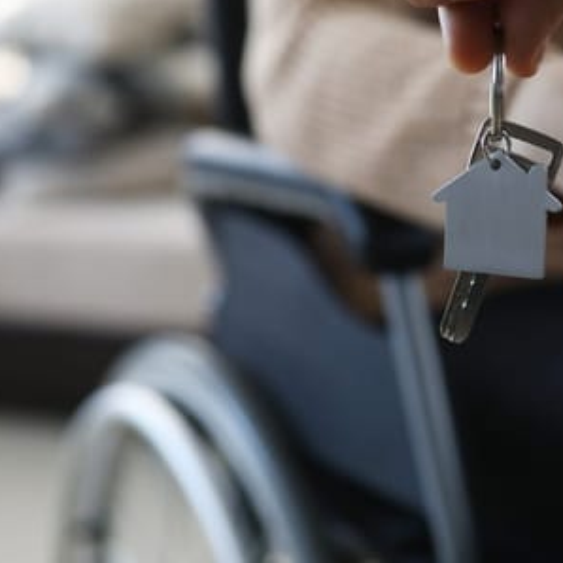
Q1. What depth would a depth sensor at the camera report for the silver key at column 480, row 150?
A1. 55.9 cm

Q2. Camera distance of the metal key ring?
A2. 57.8 cm

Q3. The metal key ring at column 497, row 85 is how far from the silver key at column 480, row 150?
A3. 2.6 cm

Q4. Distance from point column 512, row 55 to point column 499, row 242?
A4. 5.3 cm

